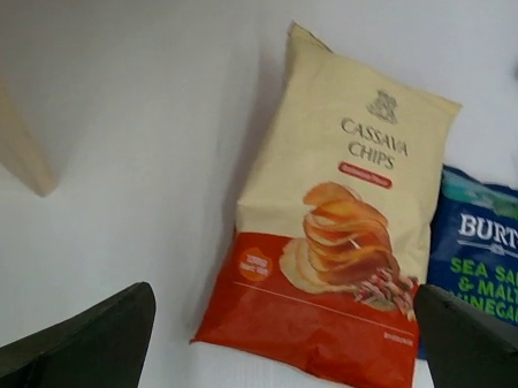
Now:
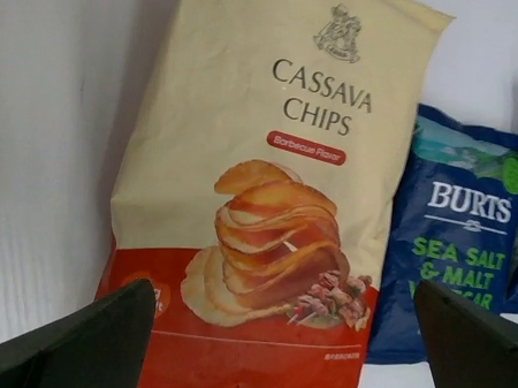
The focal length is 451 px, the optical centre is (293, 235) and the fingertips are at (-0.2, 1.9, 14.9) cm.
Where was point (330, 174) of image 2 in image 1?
[382, 195]
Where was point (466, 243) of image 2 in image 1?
[494, 263]
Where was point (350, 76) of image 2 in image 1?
[392, 132]
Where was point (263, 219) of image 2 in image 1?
[335, 223]
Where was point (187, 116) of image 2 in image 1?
[288, 151]
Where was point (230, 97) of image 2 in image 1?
[315, 140]
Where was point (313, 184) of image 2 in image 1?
[370, 202]
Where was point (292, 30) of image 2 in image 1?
[353, 103]
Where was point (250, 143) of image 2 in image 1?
[327, 169]
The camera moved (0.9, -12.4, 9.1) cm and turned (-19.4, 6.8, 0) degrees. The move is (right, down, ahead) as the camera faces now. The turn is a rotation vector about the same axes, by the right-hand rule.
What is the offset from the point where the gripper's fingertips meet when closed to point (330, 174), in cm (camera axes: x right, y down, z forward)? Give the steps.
Same point in image 1: (382, 195)
Lens distortion: small
Corrected for the turn = (382, 195) rotated by (19.4, -6.8, 0) degrees = (333, 32)
Shift in y = 32 − 174 = -142 px
Pixels from centre = 32 − 235 = -203 px
Depth = (focal length × move down − pixels from centre × move ahead) / shift = (451 × (-12.4) − (-203) × 9.1) / (-142) = (-5592.4 − (-1847.3)) / (-142) = -3745.1 / (-142) = 26.4 cm
Right of the camera = (x − centre x) × depth / focal length = (330 − 293) × 26.4 / 451 = 2.2 cm
Down from the camera = (y − centre y) × depth / focal length = (174 − 235) × 26.4 / 451 = -3.6 cm
Offset = (right, down, depth) − fingertips = (2.2, -3.6, 26.4) − (-0.2, 1.9, 14.9) = (2.4, -5.5, 11.5) cm
Would the fingertips close on that exact spot? no
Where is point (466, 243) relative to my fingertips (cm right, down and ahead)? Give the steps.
Same point in image 1: (494, 263)
Lens distortion: small
Corrected for the turn = (494, 263) rotated by (19.4, -6.8, 0) degrees = (438, 109)
Shift in y = 109 − 243 = -134 px
Pixels from centre = 109 − 235 = -126 px
Depth = (focal length × move down − pixels from centre × move ahead) / shift = (451 × (-12.4) − (-126) × 9.1) / (-134) = (-5592.4 − (-1146.6)) / (-134) = -4445.8 / (-134) = 33.2 cm
Right of the camera = (x − centre x) × depth / focal length = (466 − 293) × 33.2 / 451 = 12.7 cm
Down from the camera = (y − centre y) × depth / focal length = (243 − 235) × 33.2 / 451 = 0.6 cm
Offset = (right, down, depth) − fingertips = (12.7, 0.6, 33.2) − (-0.2, 1.9, 14.9) = (12.9, -1.3, 18.3) cm
Would the fingertips close on that exact spot? no
